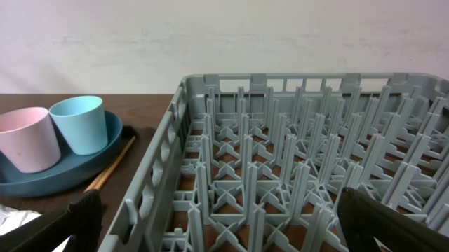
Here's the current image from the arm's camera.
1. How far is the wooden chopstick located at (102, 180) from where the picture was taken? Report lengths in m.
0.328
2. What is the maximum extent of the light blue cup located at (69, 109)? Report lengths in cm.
9.8
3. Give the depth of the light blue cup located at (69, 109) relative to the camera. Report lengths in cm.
37.7
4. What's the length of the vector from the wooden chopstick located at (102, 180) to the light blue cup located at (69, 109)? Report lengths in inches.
5.6
